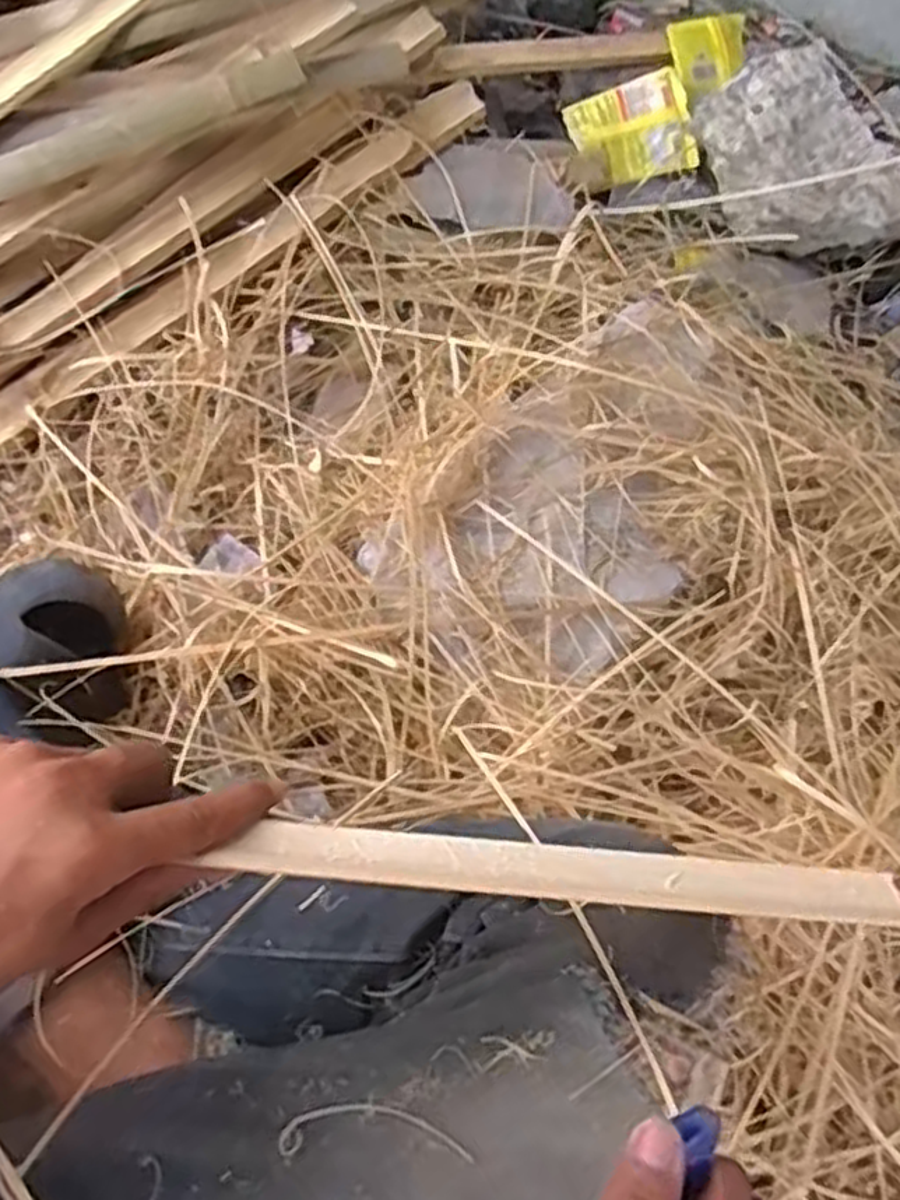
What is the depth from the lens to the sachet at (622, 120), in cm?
97.3
